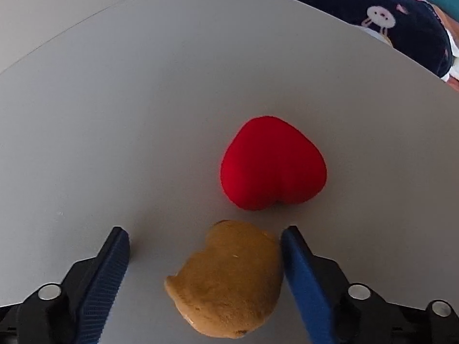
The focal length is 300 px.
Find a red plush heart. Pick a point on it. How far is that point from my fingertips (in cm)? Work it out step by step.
Where the fingertips would meet: pixel (205, 244), depth ~ 13.1 cm
Red plush heart: pixel (272, 163), depth ~ 12.3 cm
Forward = object depth - fingertip depth = 12.3 - 13.1 = -0.8 cm
Right of the fingertips ~ 2.8 cm
Down from the fingertips ~ -3.6 cm
Total distance = sqrt(forward**2 + right**2 + down**2) = sqrt((-0.8)**2 + 2.8**2 + (-3.6)**2) = 4.6 cm
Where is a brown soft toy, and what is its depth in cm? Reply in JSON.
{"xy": [224, 284], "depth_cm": 9.3}
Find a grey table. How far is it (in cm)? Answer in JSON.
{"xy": [12, 173], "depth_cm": 13.9}
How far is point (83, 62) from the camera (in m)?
0.190
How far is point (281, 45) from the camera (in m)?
0.210
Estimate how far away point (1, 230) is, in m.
0.121
